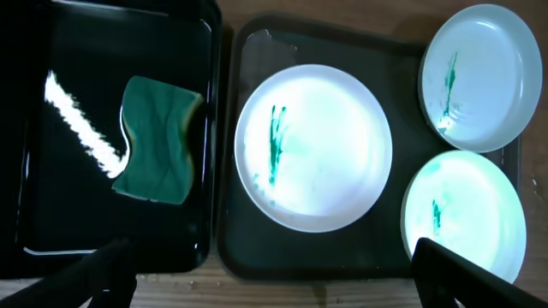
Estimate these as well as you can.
1. Give the horizontal offset in the image from the fingertips to the bin at (34, 214). (Unit: cm) Round it. Leave out the unit. Positive means right.
-23
